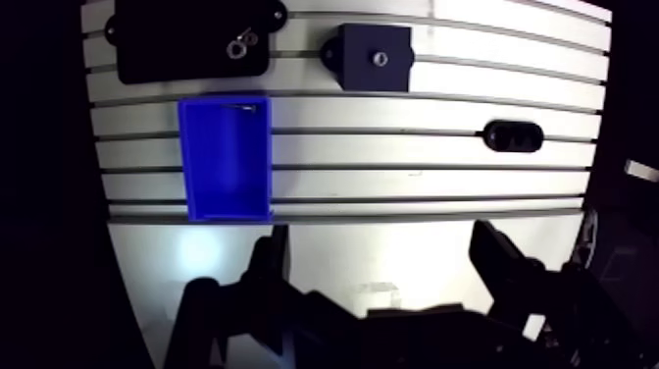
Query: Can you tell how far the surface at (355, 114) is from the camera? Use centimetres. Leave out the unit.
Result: 48.0
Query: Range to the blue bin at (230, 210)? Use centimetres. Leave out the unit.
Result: 49.3
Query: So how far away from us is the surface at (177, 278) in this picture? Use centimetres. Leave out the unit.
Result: 55.6
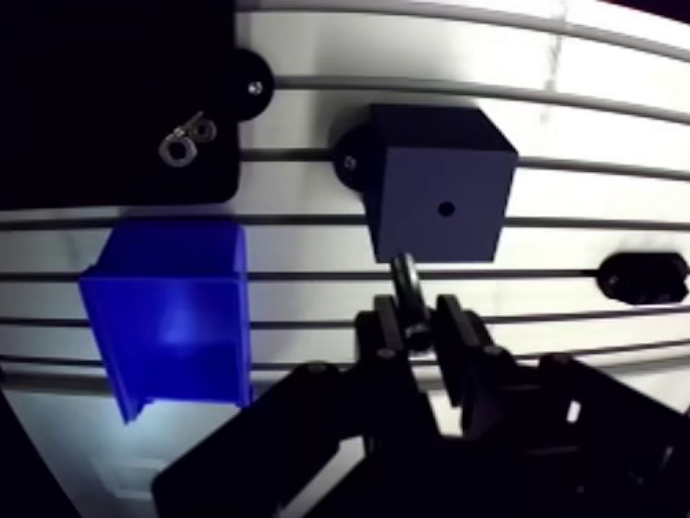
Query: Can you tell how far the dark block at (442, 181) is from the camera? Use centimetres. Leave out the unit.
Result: 28.2
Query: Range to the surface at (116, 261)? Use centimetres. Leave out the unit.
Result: 31.0
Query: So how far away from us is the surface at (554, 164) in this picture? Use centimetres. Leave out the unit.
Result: 36.7
